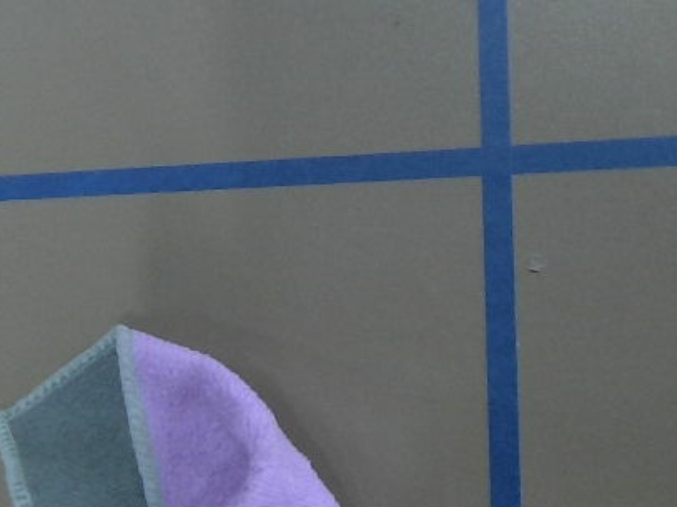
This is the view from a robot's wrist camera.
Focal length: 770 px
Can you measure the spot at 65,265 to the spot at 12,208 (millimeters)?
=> ~32 mm
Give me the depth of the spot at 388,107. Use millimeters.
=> ~271 mm
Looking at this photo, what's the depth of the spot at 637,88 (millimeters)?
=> ~254 mm
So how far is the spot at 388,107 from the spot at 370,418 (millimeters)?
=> ~109 mm
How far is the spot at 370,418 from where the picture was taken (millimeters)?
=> ~264 mm
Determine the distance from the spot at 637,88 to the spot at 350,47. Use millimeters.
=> ~100 mm
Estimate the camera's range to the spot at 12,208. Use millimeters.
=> ~300 mm
